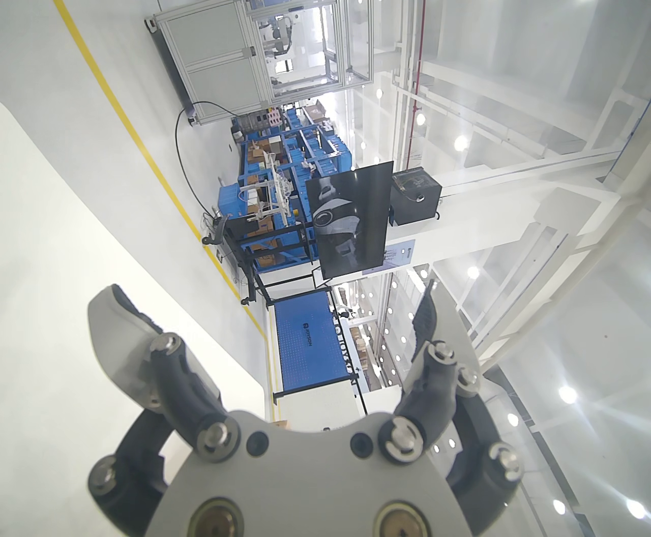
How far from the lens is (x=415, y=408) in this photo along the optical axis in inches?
2.57

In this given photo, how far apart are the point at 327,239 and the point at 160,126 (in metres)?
1.755

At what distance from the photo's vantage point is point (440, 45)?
13.830ft

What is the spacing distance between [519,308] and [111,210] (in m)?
6.200

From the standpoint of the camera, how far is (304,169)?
154.35 inches

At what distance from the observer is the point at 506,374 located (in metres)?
5.708

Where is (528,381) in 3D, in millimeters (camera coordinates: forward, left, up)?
(5043, -4772, -2375)

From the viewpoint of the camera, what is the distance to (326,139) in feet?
14.044

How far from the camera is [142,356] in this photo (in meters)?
0.081

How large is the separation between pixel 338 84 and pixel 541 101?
11.076 feet

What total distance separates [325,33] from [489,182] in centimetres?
310.5

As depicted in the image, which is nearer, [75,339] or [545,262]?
[75,339]

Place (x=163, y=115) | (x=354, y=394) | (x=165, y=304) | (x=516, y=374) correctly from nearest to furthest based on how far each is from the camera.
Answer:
1. (x=165, y=304)
2. (x=163, y=115)
3. (x=354, y=394)
4. (x=516, y=374)

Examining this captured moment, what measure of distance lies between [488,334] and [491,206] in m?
3.402

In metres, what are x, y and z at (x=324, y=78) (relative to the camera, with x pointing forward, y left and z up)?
(2.866, -0.164, 2.362)

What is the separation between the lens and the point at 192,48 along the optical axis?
206.5 centimetres

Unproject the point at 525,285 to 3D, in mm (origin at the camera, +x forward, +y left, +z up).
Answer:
(4344, -3981, -226)

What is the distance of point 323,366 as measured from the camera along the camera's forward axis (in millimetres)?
3302

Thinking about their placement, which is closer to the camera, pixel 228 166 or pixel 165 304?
pixel 165 304

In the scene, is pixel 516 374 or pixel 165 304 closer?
pixel 165 304

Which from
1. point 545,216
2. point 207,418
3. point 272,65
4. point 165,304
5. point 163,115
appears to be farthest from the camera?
point 545,216

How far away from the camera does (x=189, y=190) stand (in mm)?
2149

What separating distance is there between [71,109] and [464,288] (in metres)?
6.487
